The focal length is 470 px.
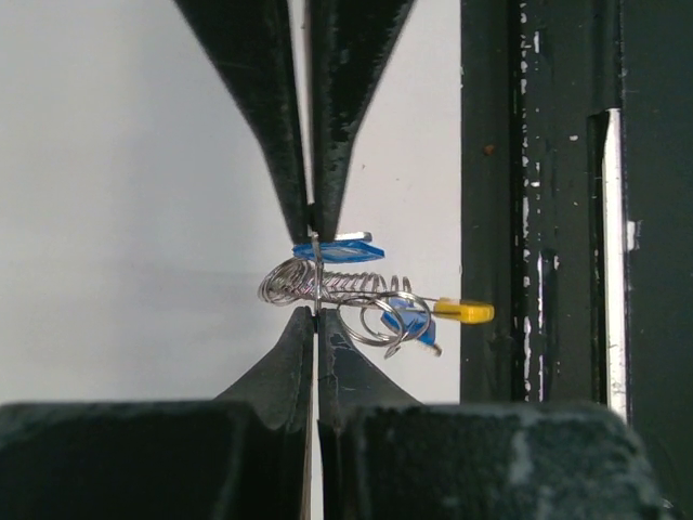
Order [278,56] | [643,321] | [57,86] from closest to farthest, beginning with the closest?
[278,56] → [643,321] → [57,86]

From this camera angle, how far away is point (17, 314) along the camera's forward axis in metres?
0.392

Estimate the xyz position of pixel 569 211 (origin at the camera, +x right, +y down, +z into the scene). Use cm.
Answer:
(14.4, -3.1, 31.1)

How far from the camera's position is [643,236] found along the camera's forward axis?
0.980 feet

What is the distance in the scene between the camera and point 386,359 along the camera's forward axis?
0.314m

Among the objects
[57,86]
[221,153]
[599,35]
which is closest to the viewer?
[599,35]

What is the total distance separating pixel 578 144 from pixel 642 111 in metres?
0.042

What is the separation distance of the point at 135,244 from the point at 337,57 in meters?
0.342

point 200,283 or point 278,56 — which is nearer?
point 278,56

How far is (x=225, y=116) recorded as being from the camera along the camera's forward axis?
0.367 meters

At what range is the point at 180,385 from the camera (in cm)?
35.7

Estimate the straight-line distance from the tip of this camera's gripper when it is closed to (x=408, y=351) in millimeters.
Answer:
190

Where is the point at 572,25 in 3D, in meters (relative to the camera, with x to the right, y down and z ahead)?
(0.151, -0.157, 0.320)

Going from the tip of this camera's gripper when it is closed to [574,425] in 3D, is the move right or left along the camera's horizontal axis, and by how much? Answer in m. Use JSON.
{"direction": "right", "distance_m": 0.026}

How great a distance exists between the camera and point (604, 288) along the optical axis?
302 millimetres

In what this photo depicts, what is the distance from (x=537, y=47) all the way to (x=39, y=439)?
365 millimetres

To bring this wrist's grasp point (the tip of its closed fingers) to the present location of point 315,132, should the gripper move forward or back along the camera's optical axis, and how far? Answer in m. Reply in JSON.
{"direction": "back", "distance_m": 0.055}

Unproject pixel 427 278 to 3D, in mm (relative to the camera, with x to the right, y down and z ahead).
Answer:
(55, 13, 327)

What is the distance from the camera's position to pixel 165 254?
1.208 ft

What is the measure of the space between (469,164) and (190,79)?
0.233 meters

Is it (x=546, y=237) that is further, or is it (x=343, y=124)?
(x=546, y=237)

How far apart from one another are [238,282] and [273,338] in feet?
0.167

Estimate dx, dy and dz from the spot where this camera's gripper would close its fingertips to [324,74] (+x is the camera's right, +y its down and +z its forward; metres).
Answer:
(0.006, -0.051, -0.067)

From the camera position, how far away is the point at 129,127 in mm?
384

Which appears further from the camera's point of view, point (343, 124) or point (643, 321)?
point (643, 321)

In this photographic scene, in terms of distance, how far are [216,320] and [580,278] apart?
25.8 centimetres

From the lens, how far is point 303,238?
0.124 meters
